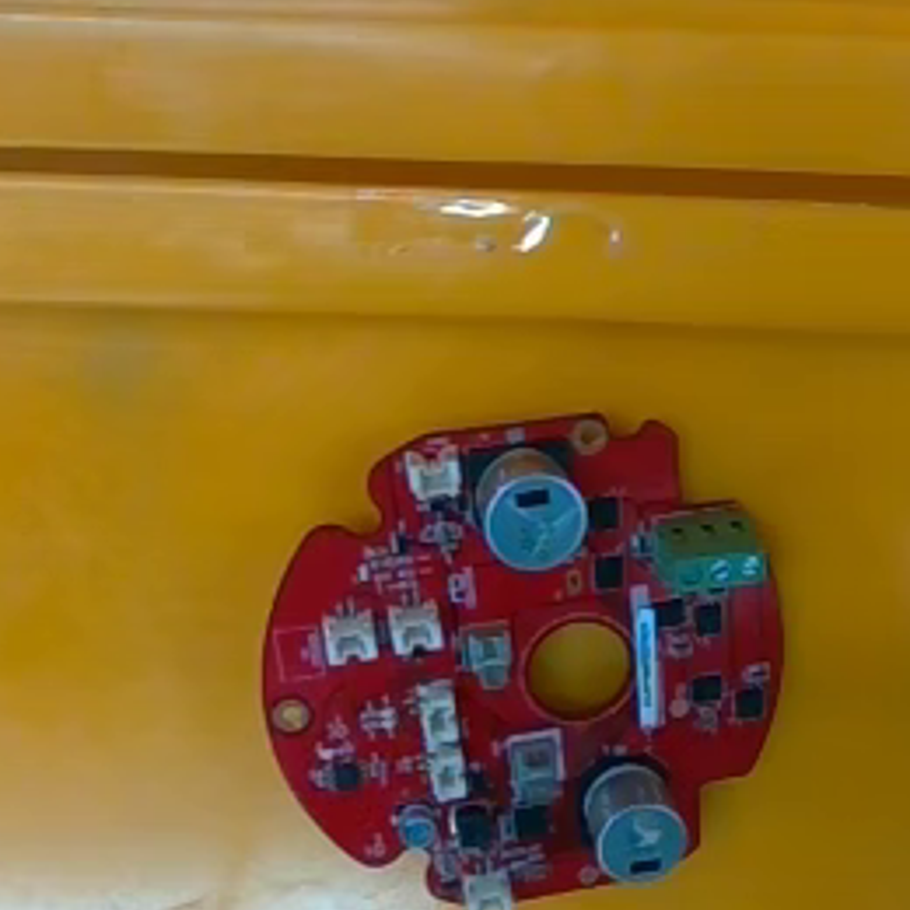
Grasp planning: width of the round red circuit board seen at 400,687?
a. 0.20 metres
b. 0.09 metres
b
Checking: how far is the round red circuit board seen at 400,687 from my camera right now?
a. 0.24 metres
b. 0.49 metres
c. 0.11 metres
a
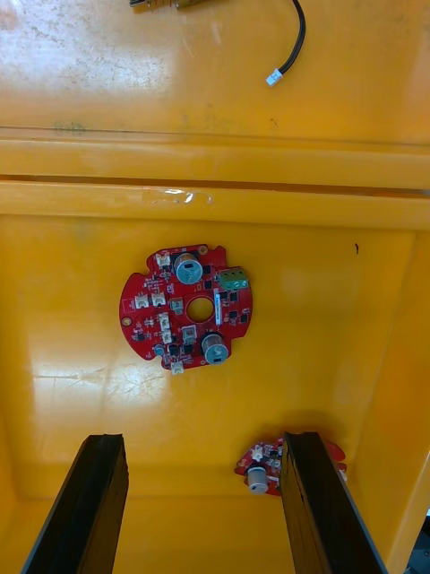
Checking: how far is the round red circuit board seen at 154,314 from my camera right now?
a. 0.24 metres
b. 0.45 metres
a
